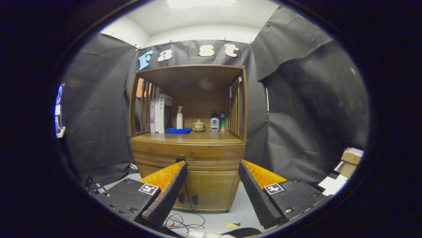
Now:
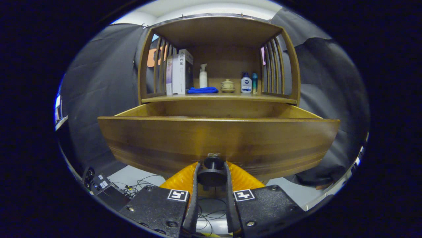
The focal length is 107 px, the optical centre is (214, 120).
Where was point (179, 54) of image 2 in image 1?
[159, 98]
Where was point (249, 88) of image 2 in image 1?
[216, 127]
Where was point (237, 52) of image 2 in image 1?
[209, 92]
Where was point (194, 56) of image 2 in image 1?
[173, 96]
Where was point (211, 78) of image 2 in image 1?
[186, 118]
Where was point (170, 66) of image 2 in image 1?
[153, 109]
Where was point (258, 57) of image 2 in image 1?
[227, 95]
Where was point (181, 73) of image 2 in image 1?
[160, 116]
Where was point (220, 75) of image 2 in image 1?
[194, 114]
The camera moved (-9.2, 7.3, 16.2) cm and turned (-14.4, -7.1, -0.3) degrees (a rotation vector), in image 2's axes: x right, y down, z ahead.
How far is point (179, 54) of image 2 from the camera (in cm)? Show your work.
Match in image 1: (159, 98)
Lens distortion: too large to triangulate
Depth ≈ 39.9 cm
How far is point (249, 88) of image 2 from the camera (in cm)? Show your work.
Match in image 1: (216, 127)
Lens distortion: too large to triangulate
Depth ≈ 56.2 cm
